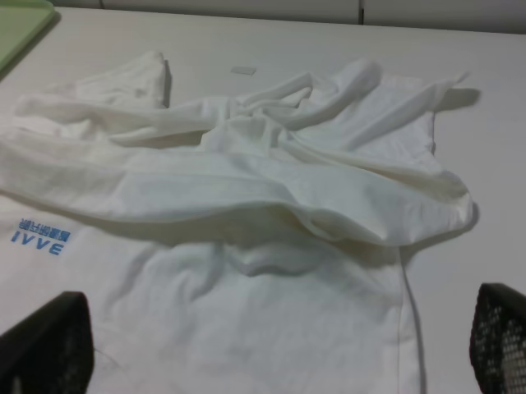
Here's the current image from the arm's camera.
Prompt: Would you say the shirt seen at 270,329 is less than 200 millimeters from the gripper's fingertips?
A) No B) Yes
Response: A) No

